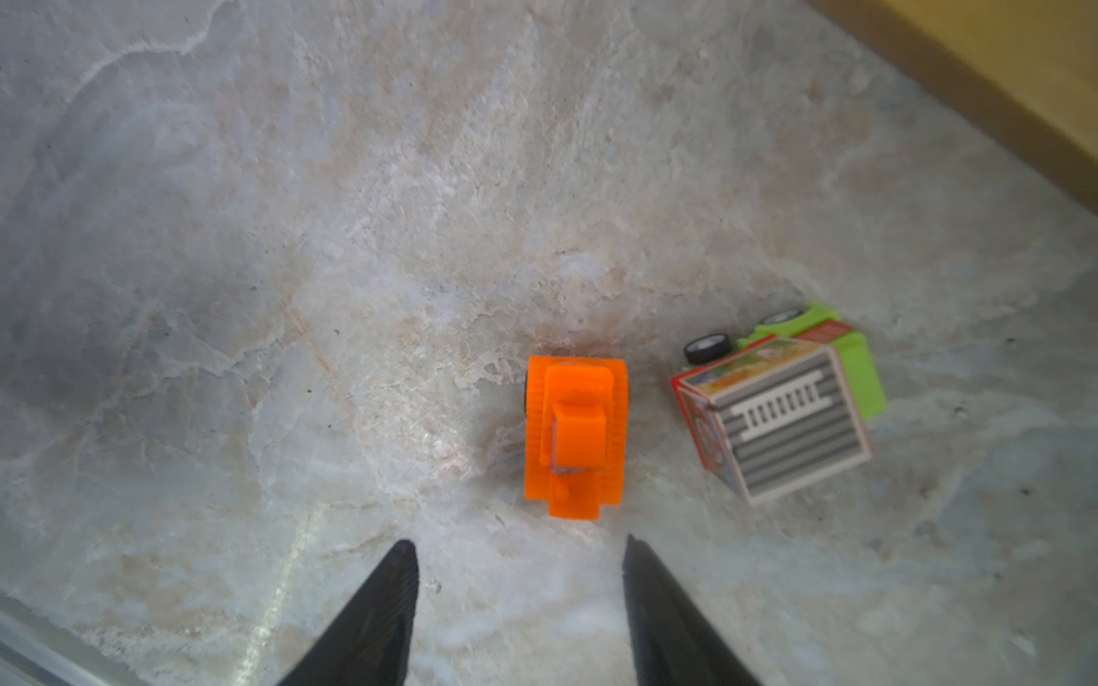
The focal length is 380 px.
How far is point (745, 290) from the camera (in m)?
0.118
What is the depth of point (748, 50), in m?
0.111
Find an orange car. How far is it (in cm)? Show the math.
Pixel: (577, 389)
Edges: (572, 518), (578, 358)
Size in pixels = √((578 - 572)² + (518 - 358)²) = 160 px
True size ≈ 4.1 cm
Distance from the camera = focal length · true size / size in pixels = 380 · 4.1 / 160 = 9.7 cm
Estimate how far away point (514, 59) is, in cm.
11.6
